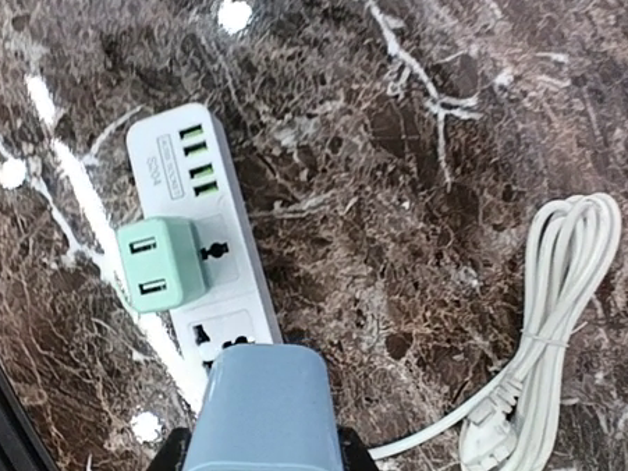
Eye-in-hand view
> Do you think the free socket near (223, 332) or the pale blue plug block near (254, 436) is closer to the camera? Use a full sentence.
Measured from the camera, the closer of the free socket near (223, 332) and the pale blue plug block near (254, 436) is the pale blue plug block.
> Check which of the spot at pixel (126, 187) and the mint green adapter near (163, 261) is farther from the camera. Use a full sentence.
Between the mint green adapter near (163, 261) and the spot at pixel (126, 187), the one that lies farther from the camera is the spot at pixel (126, 187).
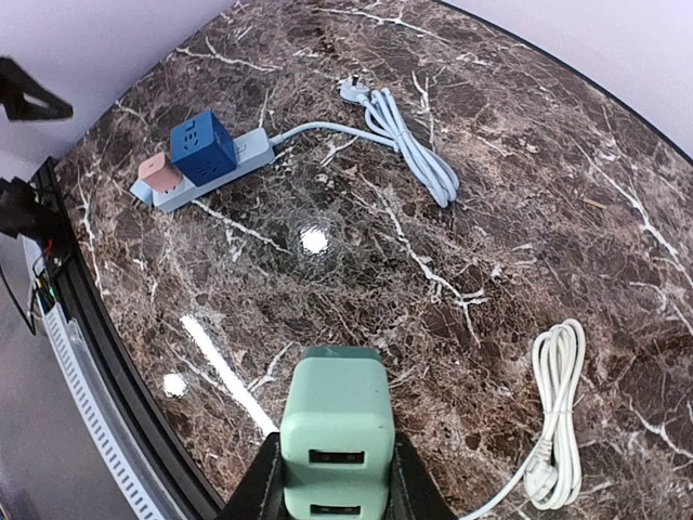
> Do you think the light-blue strip near (251, 146) or the spot at pixel (259, 475) is closer to the camera? Use a full sentence.
Measured from the camera, the closer of the light-blue strip near (251, 146) and the spot at pixel (259, 475) is the spot at pixel (259, 475).
> Check which of the spot at pixel (597, 63) and the mint-green plug near (337, 416) is farther from the camera. Use a full sentence.
Between the mint-green plug near (337, 416) and the spot at pixel (597, 63), the one that lies farther from the camera is the spot at pixel (597, 63).
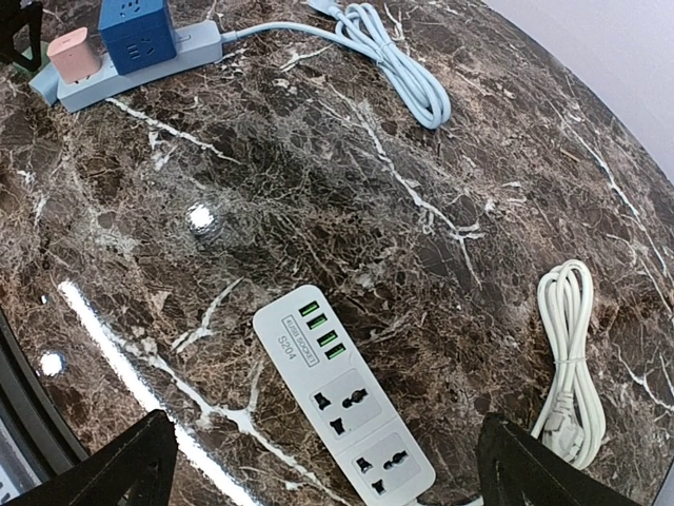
> Do you think the blue cube near (137, 37) or the white strip near (342, 395) is closer to the camera? Use a full sentence.
Measured from the camera, the closer of the blue cube near (137, 37) and the white strip near (342, 395) is the white strip.
> Check which of the pink plug near (73, 54) and the spot at pixel (338, 21) is farther from the camera. Use a full sentence.
Between the spot at pixel (338, 21) and the pink plug near (73, 54), the one that lies farther from the camera is the spot at pixel (338, 21).
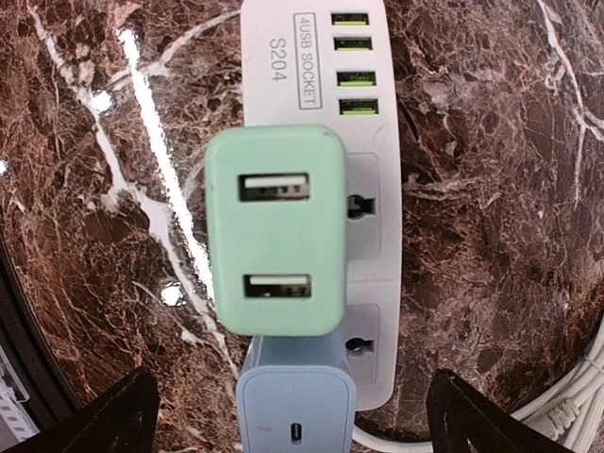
> Do you think the white power strip near (321, 85) or the mint-green USB charger near (274, 243) is closer to the camera? Use a full sentence.
Measured from the camera, the closer of the white power strip near (321, 85) and the mint-green USB charger near (274, 243) is the mint-green USB charger.
> Check which of the spot at pixel (184, 184) and the light blue charger near (294, 411) is farther from the camera. Use a full sentence.
Between the light blue charger near (294, 411) and the spot at pixel (184, 184), the one that lies farther from the camera is the spot at pixel (184, 184).
